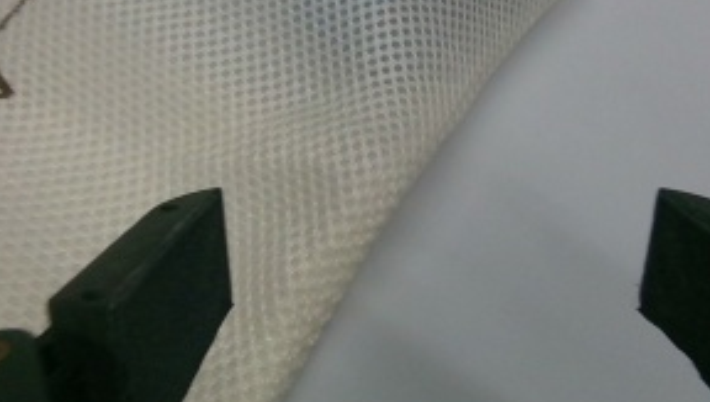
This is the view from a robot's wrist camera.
What is the direct line distance between the spot at pixel (531, 193) and the bag at (178, 48)?
Answer: About 4.8 in
Tell me the distance from the viewpoint to the spot at pixel (154, 400).
Answer: About 2.8 in
What is the depth value of the bag at (178, 48)?
Answer: About 6.6 in
Looking at this photo, is the spot at pixel (442, 107) farther from the camera than the spot at pixel (570, 381)?
Answer: Yes
Given 3 in, is the spot at pixel (642, 245) nearer the camera than that?
Answer: No
